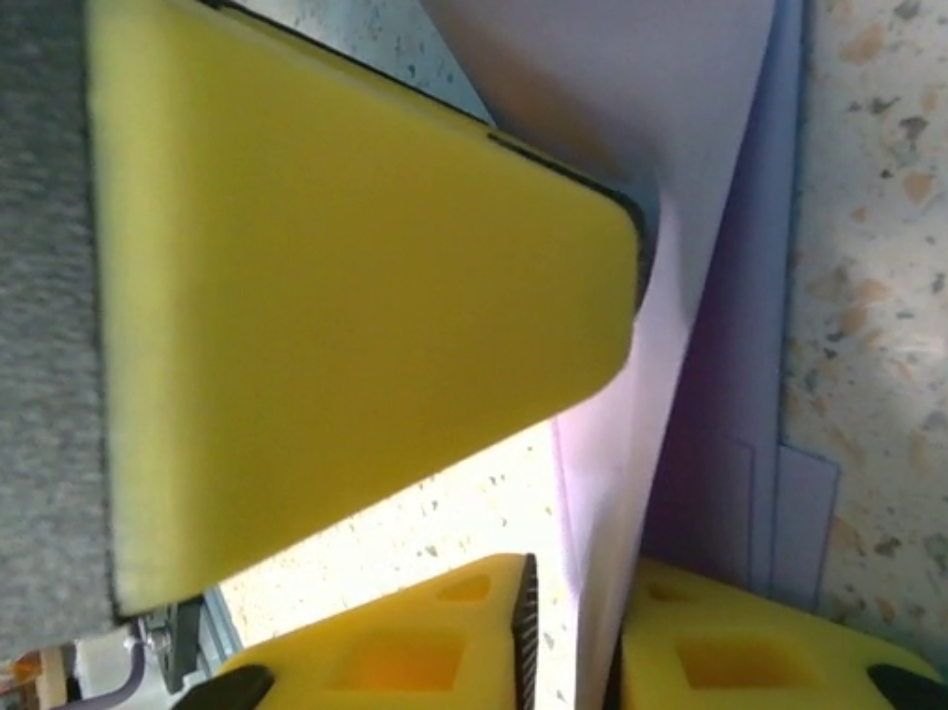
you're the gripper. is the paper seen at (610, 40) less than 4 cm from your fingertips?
No
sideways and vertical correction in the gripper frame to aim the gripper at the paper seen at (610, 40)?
Right: 0.5 cm and up: 6.3 cm
